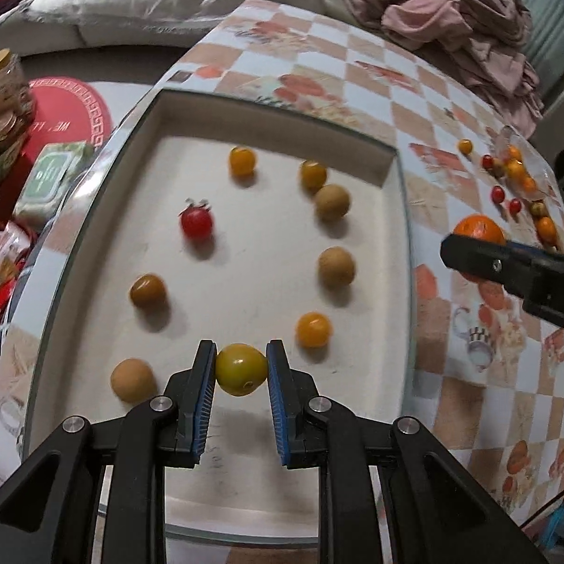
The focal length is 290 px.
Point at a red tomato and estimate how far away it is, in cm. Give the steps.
Position in the image: (197, 222)
Endpoints: (195, 204), (198, 240)
Size in pixels = √((198 − 195)² + (240 − 204)²) = 36 px
Real size ≈ 2.3 cm
Depth = focal length × real size ÷ size in pixels = 290 × 2.3 ÷ 36 = 18.5 cm
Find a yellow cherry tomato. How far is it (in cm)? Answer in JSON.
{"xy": [241, 370], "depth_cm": 10.8}
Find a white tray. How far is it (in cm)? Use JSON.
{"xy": [163, 108], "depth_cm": 20.9}
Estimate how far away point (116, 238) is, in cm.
18.5
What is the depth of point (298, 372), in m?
0.099
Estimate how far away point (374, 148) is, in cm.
21.2
